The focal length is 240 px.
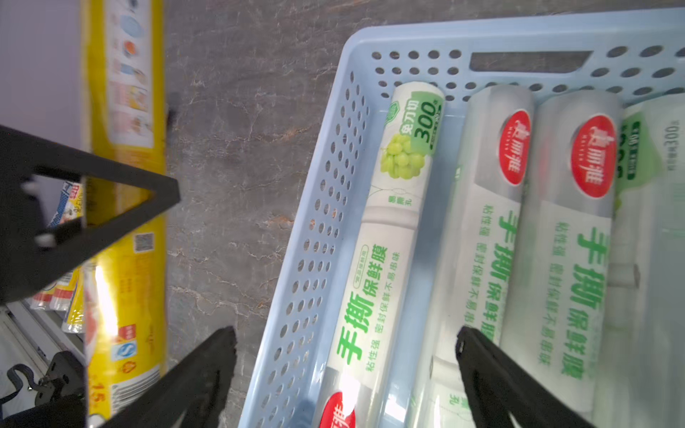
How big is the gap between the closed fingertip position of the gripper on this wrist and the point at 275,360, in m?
0.099

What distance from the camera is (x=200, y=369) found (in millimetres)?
76

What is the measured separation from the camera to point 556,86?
0.171 m

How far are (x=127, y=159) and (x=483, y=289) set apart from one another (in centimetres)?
22.6

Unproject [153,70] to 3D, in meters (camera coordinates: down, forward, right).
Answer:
(-0.076, 0.140, -0.110)

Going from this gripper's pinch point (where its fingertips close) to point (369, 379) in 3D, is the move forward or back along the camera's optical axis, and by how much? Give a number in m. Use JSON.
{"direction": "forward", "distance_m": 0.073}

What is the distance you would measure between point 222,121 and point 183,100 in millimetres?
97

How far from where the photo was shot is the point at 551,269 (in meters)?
0.148

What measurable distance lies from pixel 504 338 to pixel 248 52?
16.72 inches

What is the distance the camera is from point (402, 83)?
21.5 centimetres

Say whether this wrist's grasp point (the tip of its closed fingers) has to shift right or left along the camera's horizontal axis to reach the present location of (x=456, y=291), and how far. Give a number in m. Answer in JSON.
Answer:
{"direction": "right", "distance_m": 0.076}

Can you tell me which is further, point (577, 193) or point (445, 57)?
point (445, 57)

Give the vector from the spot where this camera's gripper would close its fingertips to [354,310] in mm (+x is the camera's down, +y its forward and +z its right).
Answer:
(19, 83, 9)

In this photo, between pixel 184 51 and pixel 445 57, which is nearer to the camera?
pixel 445 57

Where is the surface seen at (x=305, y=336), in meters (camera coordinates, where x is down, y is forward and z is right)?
(0.100, 0.204, -0.031)

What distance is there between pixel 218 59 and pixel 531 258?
451mm

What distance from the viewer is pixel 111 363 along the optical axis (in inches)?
5.32

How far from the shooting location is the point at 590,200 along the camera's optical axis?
0.487 ft

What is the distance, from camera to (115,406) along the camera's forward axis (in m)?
0.137

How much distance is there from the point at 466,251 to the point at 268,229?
0.201m

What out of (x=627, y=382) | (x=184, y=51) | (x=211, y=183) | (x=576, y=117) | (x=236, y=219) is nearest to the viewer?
(x=627, y=382)

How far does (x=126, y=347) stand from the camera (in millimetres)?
137

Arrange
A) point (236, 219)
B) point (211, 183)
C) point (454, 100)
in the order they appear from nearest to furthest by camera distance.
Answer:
1. point (454, 100)
2. point (236, 219)
3. point (211, 183)

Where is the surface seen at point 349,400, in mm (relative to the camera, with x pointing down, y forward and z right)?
(124, 167, 5)

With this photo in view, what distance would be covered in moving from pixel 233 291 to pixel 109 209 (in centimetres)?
16.9

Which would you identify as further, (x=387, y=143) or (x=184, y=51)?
(x=184, y=51)

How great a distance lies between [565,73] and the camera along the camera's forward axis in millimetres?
165
